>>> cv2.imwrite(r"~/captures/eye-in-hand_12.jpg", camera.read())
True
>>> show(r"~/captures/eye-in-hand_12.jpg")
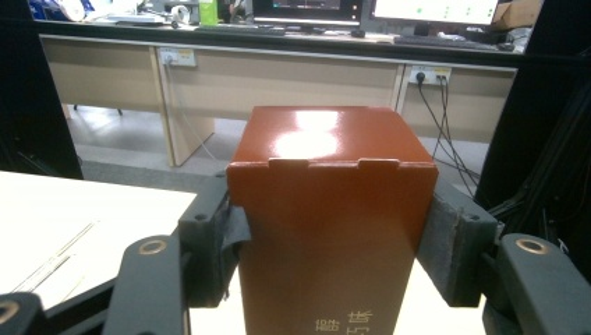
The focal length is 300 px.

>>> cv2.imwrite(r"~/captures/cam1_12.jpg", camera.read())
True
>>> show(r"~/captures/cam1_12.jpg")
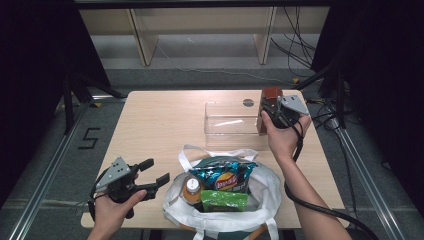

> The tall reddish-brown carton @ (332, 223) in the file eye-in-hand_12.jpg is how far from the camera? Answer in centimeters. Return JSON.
{"answer_cm": 7.6}
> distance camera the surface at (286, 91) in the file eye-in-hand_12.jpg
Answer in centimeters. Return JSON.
{"answer_cm": 146.2}
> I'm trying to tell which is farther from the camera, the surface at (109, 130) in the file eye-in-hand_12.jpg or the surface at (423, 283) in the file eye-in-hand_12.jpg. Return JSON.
{"answer": "surface at (109, 130) in the file eye-in-hand_12.jpg"}
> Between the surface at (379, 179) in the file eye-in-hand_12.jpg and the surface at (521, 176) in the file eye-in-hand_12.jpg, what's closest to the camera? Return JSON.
{"answer": "surface at (379, 179) in the file eye-in-hand_12.jpg"}
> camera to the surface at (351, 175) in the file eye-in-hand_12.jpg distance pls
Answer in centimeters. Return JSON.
{"answer_cm": 7.0}
